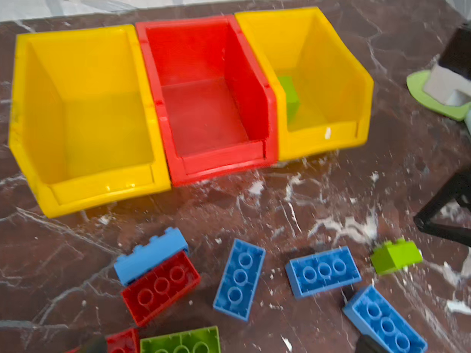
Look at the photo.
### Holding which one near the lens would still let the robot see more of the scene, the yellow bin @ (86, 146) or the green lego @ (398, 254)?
the green lego

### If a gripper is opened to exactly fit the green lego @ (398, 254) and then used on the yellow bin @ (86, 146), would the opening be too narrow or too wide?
too narrow

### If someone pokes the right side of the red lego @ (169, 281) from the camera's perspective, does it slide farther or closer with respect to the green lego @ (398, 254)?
farther

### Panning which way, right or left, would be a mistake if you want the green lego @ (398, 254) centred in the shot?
left

